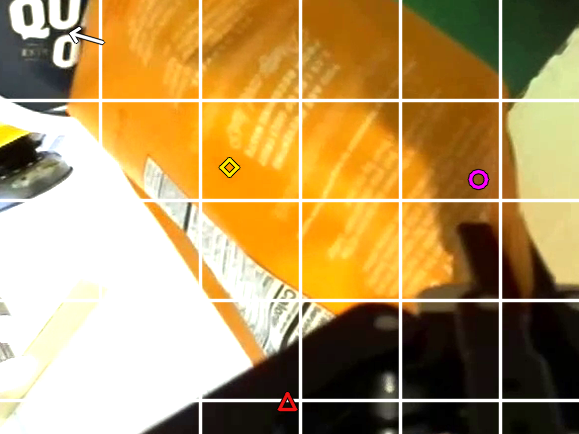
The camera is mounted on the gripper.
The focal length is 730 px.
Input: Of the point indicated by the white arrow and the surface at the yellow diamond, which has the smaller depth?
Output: the surface at the yellow diamond
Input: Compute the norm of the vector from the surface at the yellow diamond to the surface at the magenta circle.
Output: 2.7 in
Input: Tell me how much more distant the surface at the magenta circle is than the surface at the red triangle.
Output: 2.7 in
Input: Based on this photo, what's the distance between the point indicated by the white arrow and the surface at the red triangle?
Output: 7.7 in
